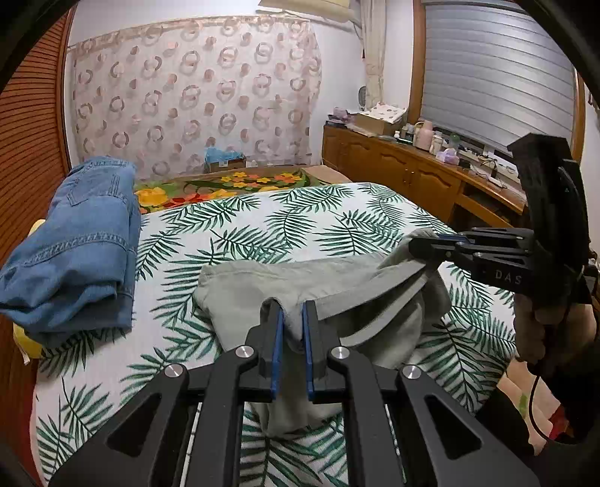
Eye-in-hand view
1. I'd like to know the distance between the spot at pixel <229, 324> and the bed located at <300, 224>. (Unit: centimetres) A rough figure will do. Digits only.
21
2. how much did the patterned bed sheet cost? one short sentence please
i can't tell the sheet's price from a photo.
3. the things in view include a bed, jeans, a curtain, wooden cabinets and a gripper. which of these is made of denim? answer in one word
jeans
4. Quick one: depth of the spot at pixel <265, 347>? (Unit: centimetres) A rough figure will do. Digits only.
8
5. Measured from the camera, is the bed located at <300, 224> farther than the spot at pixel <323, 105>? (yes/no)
no
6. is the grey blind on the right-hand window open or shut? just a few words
it's shut
